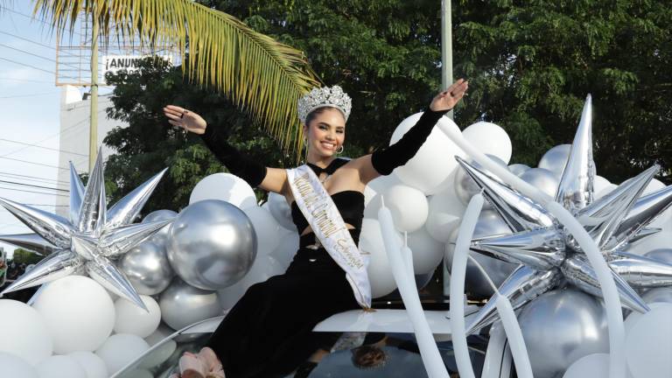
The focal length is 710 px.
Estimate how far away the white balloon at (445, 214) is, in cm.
330.7
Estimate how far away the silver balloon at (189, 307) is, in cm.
343.0
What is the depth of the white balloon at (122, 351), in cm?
321.1
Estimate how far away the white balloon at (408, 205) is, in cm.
330.1
